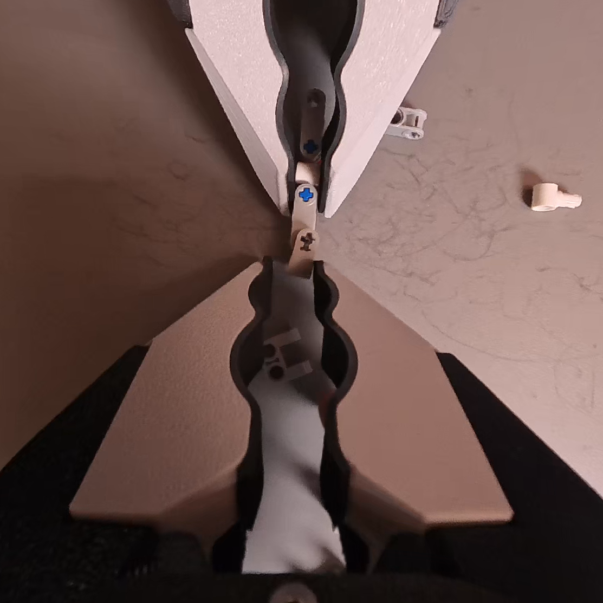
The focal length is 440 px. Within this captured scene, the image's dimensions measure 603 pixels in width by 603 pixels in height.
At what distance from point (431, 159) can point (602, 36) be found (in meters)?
0.077

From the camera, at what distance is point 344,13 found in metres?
0.164

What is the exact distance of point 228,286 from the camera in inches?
4.60

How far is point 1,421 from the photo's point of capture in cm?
16.0

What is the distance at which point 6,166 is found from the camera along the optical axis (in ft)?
0.538

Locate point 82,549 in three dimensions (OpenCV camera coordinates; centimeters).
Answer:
(-3.0, 3.3, 5.8)

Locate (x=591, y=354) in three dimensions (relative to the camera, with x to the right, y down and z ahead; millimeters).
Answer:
(104, 19, 157)

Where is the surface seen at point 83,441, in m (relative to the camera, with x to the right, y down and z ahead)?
(-0.037, 0.024, 0.073)

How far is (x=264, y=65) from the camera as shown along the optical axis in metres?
0.114

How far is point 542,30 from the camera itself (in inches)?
6.40

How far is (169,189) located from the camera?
0.163 meters

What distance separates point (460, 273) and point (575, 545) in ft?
0.363

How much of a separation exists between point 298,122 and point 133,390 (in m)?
0.119

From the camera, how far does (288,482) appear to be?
0.157m

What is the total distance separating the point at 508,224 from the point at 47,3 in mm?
192

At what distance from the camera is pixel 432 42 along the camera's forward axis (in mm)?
113

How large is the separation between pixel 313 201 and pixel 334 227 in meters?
0.019
